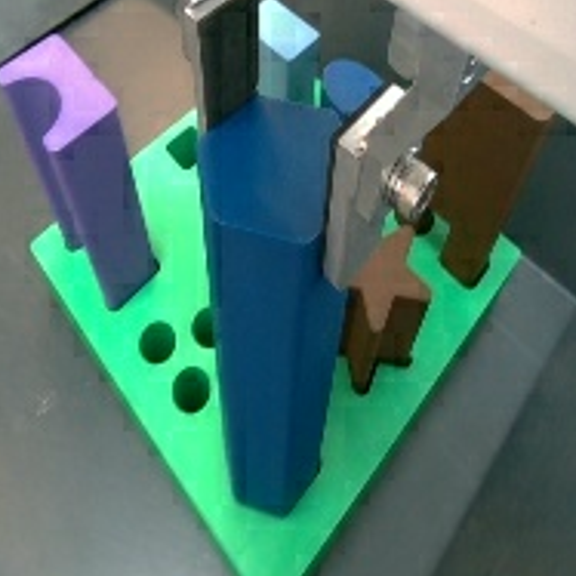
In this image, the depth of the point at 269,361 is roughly 166 millimetres.
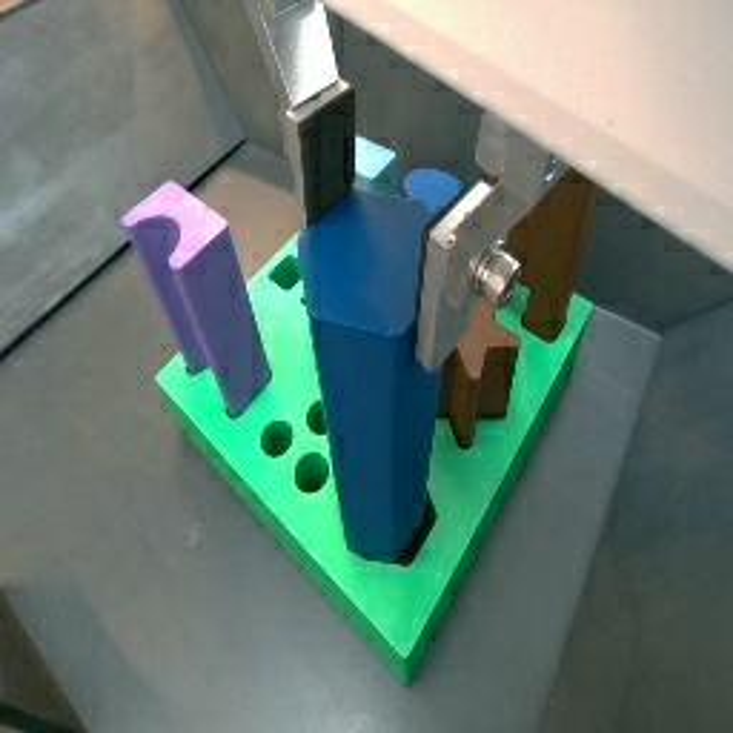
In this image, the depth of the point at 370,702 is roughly 258 millimetres.
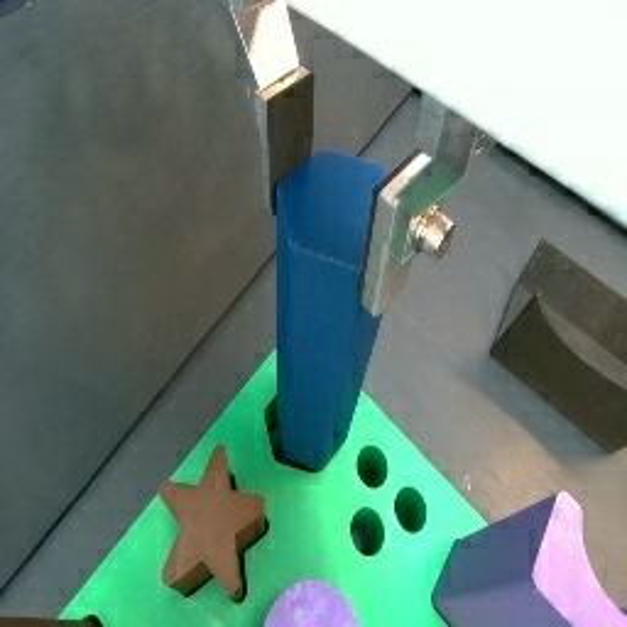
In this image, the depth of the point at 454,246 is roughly 421 millimetres.
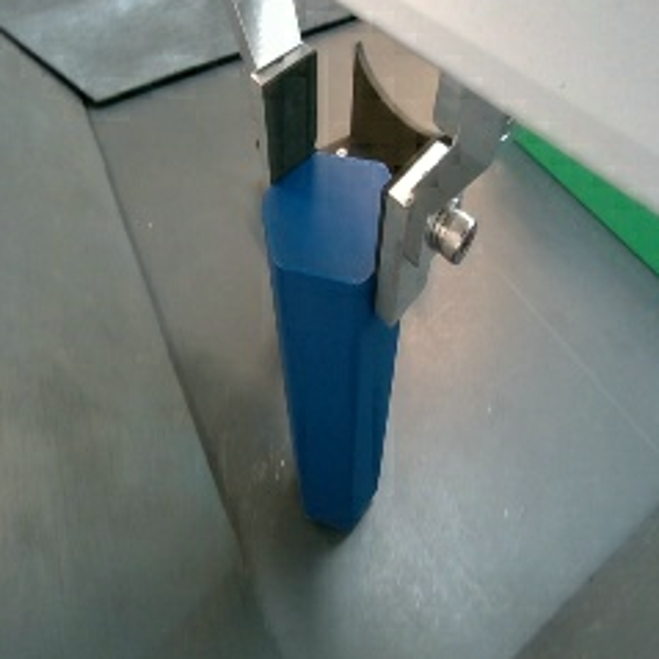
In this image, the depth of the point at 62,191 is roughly 318 millimetres.
